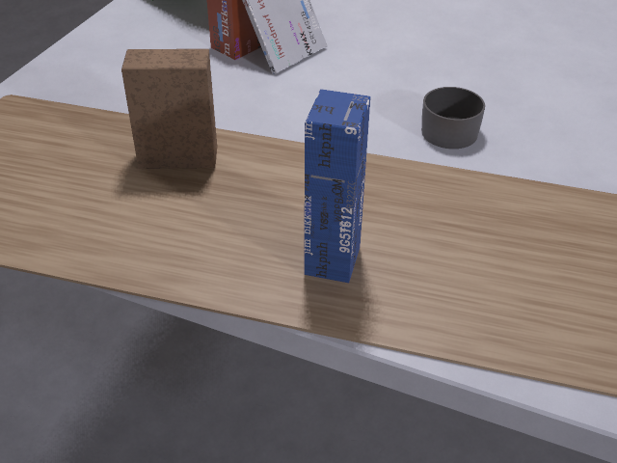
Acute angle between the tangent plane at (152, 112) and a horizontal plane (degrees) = 90
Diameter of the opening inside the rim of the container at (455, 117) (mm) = 49
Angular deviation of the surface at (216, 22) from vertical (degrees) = 0
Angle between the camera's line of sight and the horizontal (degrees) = 42
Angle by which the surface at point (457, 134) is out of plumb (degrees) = 3
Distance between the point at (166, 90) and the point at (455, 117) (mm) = 264
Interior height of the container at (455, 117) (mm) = 27
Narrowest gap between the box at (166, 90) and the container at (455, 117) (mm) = 178
